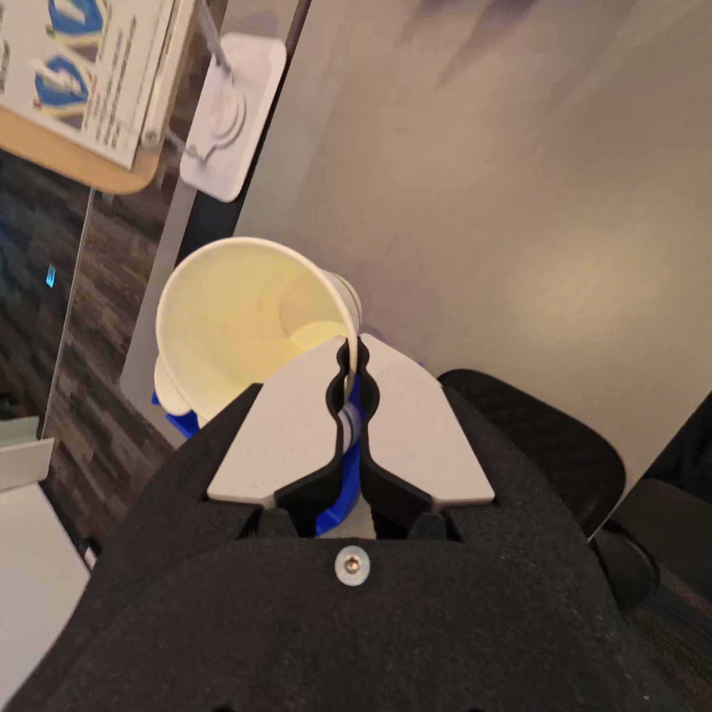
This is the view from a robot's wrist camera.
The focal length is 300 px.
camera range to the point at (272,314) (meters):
0.17
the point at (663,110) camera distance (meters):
0.25
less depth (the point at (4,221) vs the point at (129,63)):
point at (129,63)
